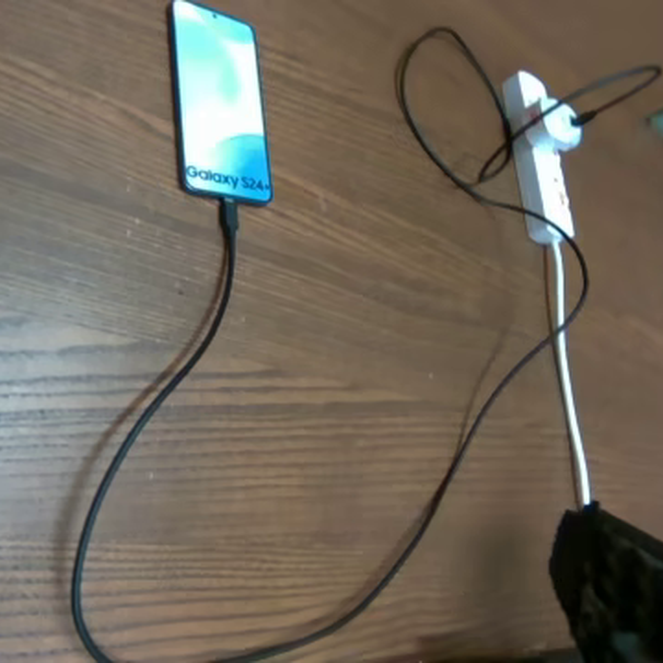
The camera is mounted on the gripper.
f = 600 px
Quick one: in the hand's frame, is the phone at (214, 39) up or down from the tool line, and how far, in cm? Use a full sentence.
The up/down move of the end effector in its own frame that lines it up with the phone at (214, 39) is 7.3 cm up.
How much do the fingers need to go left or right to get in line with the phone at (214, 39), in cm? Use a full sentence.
The lateral shift required before the jaws line up with the phone at (214, 39) is 2.5 cm to the left.
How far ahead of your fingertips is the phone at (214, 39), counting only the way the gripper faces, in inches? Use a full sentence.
The approach-axis offset between the TCP and the phone at (214, 39) is 17.2 in.
